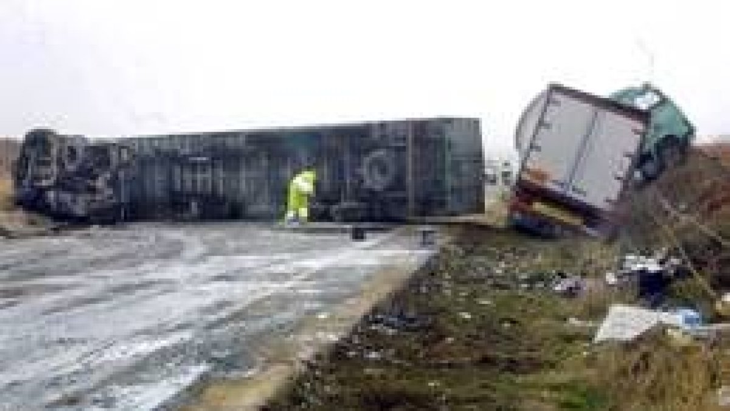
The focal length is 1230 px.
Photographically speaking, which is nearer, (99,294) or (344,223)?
(99,294)

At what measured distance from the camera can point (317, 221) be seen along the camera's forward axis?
28016mm

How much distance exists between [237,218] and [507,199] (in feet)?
22.0

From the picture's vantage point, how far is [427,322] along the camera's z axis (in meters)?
10.9

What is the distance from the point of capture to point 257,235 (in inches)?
944

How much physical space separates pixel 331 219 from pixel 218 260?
10.1 m

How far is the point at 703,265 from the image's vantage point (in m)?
11.6

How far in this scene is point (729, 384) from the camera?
6863 millimetres

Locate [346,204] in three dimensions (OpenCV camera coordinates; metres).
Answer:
(-0.42, -0.01, 28.03)

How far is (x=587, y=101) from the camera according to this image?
819 inches

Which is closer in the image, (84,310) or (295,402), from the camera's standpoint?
(295,402)

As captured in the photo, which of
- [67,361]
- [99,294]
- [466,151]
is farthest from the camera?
[466,151]

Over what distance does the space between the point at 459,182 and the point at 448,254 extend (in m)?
8.63

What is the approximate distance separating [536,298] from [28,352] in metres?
5.66

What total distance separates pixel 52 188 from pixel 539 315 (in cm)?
2109

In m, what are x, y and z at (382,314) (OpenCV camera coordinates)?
(0.16, 0.99, 11.17)

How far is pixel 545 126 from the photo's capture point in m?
21.1

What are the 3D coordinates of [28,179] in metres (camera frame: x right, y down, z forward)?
(-8.44, -0.66, 30.84)

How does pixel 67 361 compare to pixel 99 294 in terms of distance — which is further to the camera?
pixel 99 294

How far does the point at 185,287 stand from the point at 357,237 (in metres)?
8.22

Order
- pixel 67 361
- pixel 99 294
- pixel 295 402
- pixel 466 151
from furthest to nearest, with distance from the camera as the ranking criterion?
pixel 466 151, pixel 99 294, pixel 67 361, pixel 295 402

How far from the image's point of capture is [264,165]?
2930 centimetres

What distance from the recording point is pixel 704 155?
758 inches
